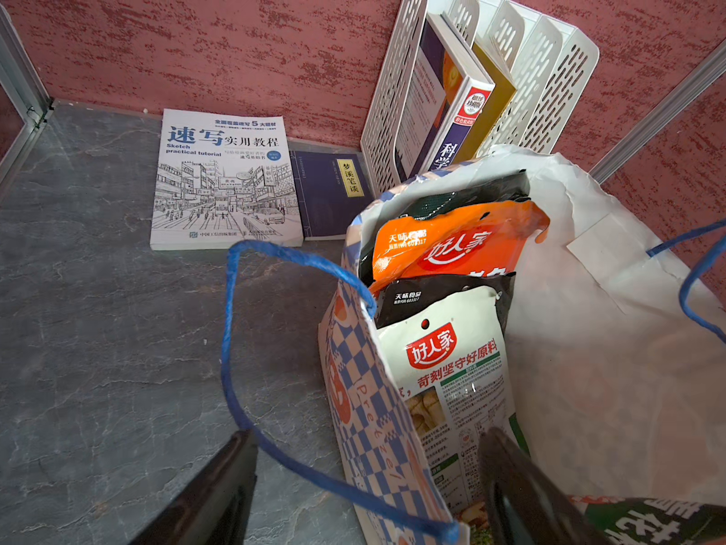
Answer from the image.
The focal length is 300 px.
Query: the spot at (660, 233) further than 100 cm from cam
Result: No
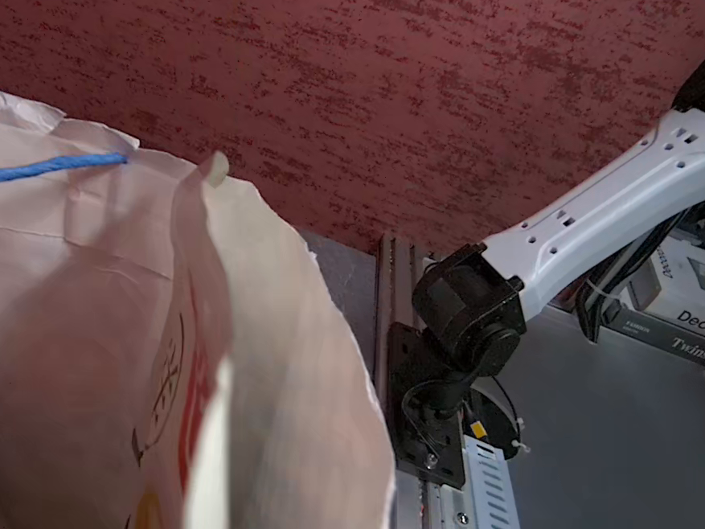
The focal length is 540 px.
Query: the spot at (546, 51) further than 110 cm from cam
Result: No
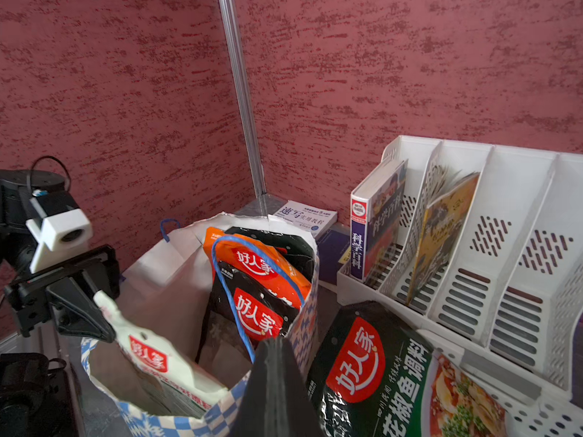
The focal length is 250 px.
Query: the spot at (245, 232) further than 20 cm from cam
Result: Yes
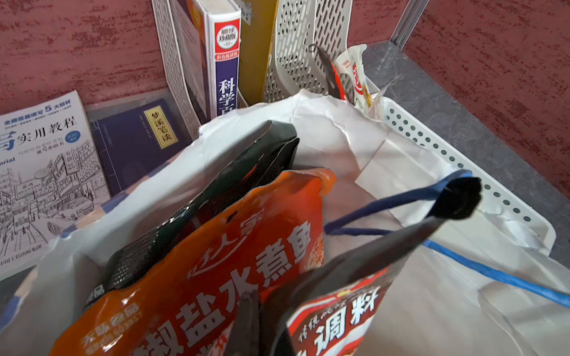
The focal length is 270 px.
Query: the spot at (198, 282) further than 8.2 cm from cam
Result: Yes
